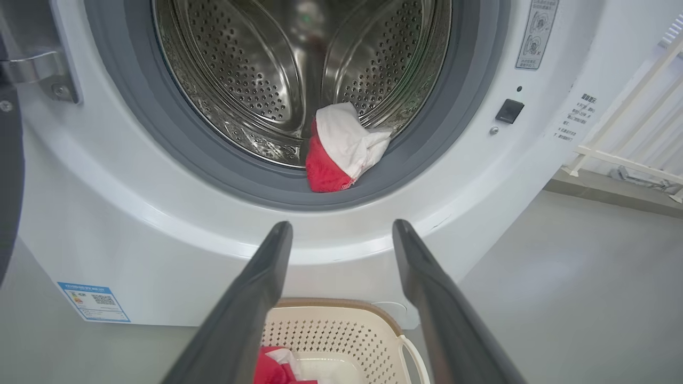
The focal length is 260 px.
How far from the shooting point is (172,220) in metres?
0.295

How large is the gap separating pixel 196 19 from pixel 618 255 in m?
1.618

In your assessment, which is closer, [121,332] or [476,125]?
[476,125]

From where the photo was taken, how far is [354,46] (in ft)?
1.653

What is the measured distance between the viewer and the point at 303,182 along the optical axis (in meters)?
0.320

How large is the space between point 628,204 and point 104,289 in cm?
226.5

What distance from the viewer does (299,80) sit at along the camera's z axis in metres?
0.539

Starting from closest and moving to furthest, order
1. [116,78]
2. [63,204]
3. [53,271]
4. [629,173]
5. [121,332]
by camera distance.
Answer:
[116,78]
[63,204]
[53,271]
[121,332]
[629,173]

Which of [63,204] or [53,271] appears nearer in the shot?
[63,204]

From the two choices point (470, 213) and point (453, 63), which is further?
point (470, 213)

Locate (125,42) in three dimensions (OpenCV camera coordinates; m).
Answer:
(-0.166, -0.126, 0.188)

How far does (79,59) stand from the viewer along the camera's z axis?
0.625 ft

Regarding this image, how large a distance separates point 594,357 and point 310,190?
838 mm

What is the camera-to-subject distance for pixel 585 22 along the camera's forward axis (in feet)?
0.654

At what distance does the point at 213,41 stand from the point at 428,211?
516 mm

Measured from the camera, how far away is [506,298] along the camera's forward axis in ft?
2.316

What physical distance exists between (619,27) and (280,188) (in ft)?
1.116

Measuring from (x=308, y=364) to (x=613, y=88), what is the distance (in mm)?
554

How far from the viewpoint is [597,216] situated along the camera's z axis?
125.7 cm

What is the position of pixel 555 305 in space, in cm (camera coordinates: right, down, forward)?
(61.4, 28.7, 72.7)

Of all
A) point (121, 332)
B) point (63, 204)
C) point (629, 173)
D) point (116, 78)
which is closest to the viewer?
point (116, 78)

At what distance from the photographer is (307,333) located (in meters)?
0.442

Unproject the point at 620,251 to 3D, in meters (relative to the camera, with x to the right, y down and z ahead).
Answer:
(1.190, 0.192, 1.053)
